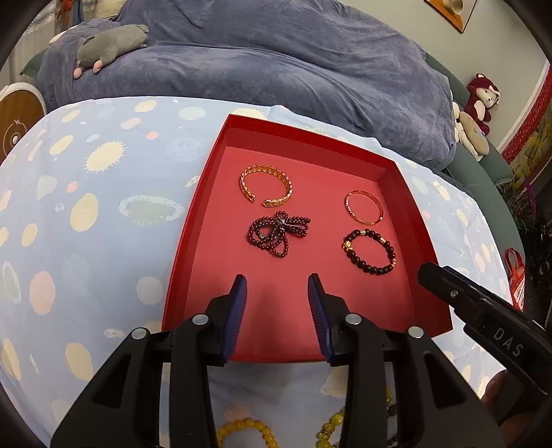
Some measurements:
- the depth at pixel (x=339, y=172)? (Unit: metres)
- 0.287 metres
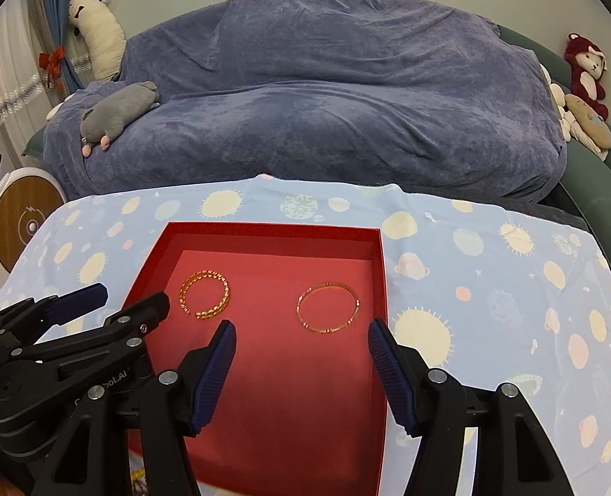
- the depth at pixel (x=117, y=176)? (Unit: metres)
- 0.809 metres
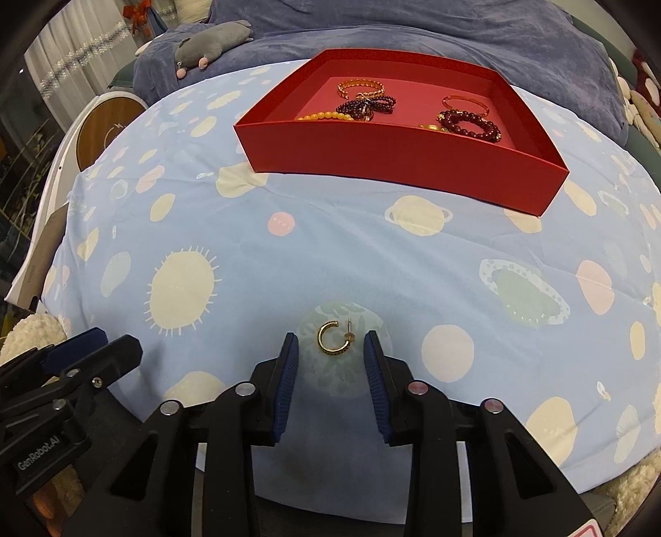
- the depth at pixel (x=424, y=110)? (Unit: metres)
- 0.223 metres
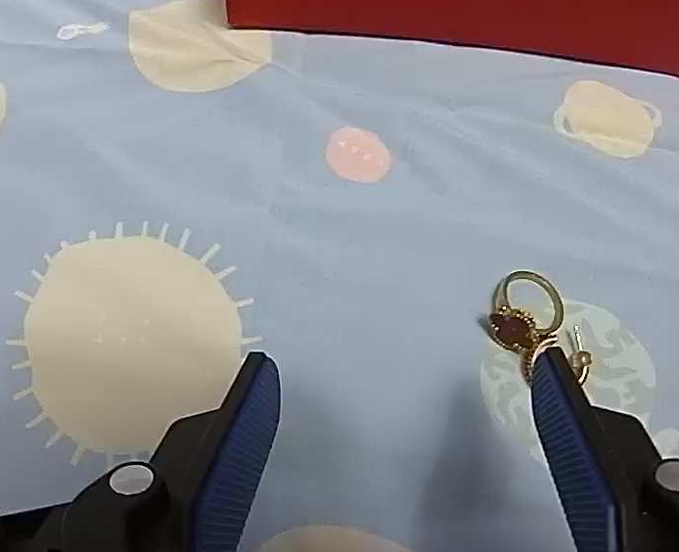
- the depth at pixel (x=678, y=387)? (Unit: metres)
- 0.152 metres
